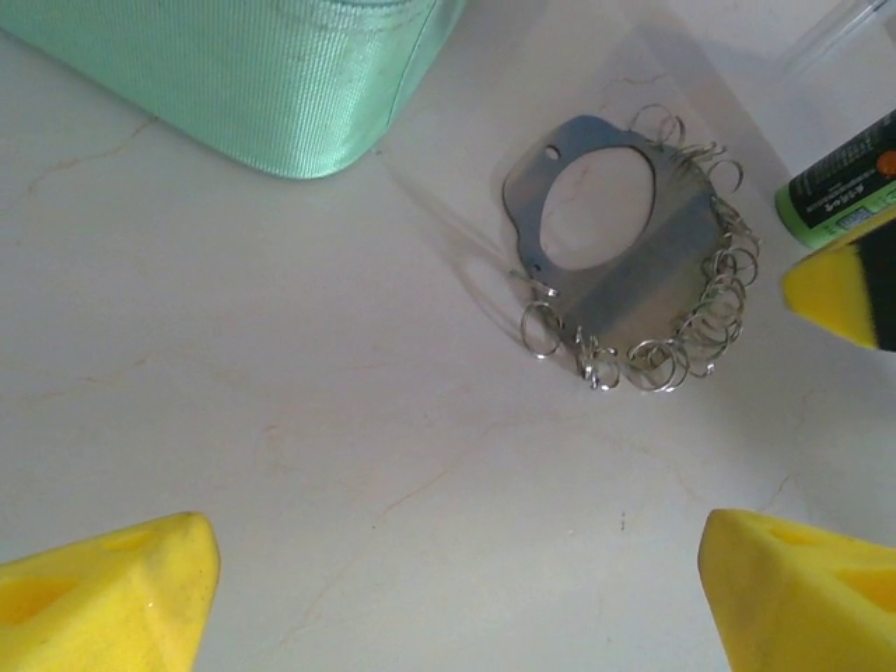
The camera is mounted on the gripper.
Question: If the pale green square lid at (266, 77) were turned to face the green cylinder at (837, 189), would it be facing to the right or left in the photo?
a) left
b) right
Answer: b

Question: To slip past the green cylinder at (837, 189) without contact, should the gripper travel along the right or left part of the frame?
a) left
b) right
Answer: a

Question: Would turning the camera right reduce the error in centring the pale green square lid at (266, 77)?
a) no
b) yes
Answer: a

